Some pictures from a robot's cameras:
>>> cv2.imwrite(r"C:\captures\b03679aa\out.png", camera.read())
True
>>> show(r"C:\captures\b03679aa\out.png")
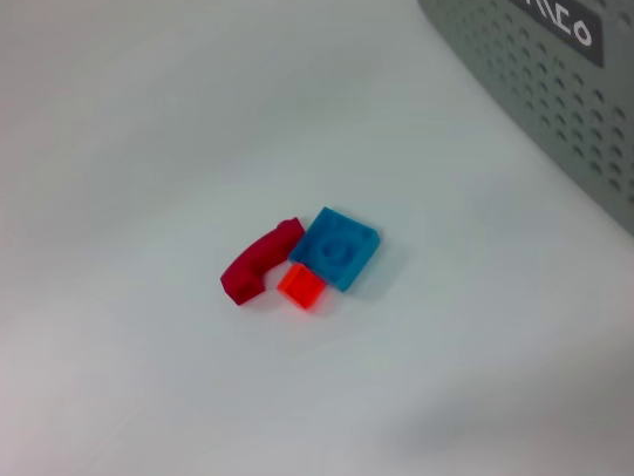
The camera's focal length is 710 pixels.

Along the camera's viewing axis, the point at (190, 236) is three hundred eighty-two millimetres out.
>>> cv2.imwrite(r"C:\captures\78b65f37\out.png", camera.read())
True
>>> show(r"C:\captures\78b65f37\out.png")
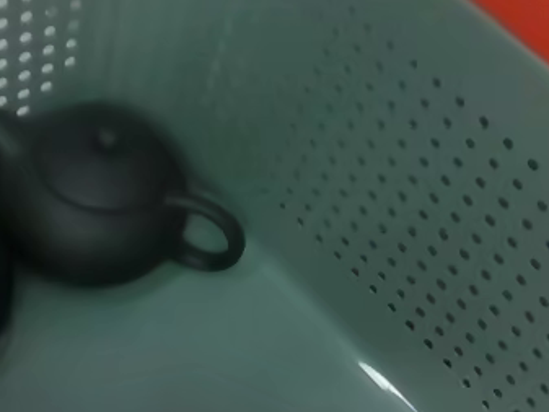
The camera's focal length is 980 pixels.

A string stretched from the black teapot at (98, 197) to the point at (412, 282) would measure one hundred twenty-three millimetres.
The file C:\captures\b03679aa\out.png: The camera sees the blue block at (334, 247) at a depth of three hundred thirty-six millimetres.
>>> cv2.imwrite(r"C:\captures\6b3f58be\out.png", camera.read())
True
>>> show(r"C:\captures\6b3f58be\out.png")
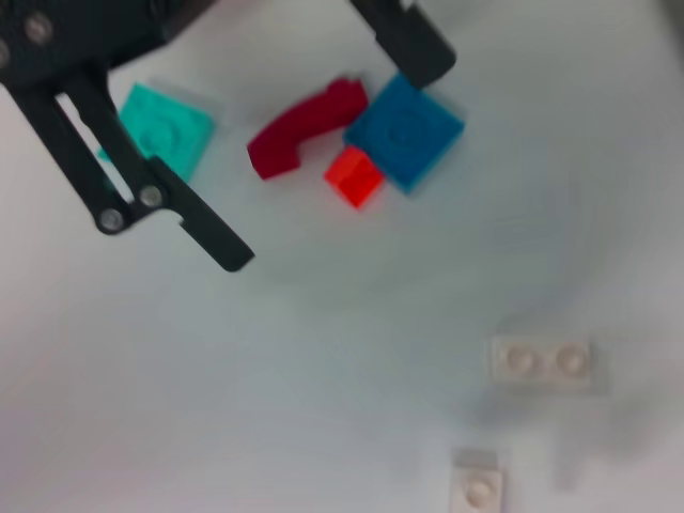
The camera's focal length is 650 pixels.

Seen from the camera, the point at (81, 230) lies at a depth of two hundred forty-nine millimetres.
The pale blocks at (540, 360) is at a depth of two hundred twenty-four millimetres.
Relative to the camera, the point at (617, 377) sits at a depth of two hundred twenty-four millimetres.
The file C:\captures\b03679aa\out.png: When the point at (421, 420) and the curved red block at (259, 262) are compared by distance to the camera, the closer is the point at (421, 420).
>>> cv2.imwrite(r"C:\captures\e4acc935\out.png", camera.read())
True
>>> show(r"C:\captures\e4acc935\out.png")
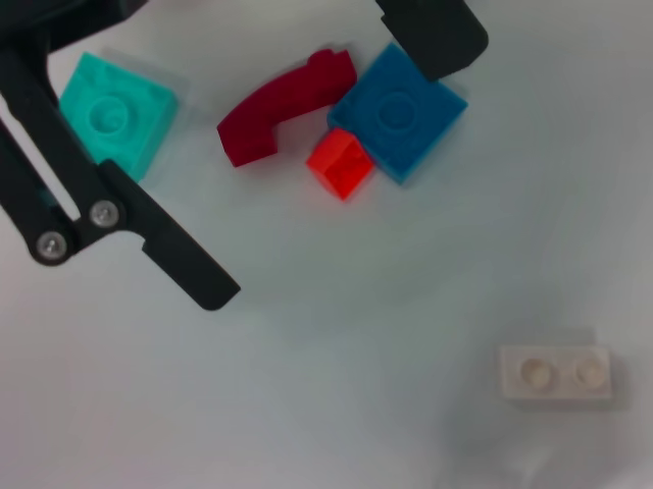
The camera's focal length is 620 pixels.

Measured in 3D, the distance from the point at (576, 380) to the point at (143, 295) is one hundred thirty-seven millimetres.
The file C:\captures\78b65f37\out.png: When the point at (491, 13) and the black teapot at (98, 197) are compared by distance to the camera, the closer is the point at (491, 13).
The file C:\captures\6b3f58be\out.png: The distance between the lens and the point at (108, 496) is two hundred thirty-three millimetres.
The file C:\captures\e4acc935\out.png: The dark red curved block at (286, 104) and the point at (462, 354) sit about ninety-six millimetres from each other.
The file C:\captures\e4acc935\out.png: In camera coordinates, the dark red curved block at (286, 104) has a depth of one hundred ninety-three millimetres.
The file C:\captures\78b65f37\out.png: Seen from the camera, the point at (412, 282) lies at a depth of three hundred seventy-five millimetres.
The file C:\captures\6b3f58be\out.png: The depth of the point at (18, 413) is two hundred forty-one millimetres.
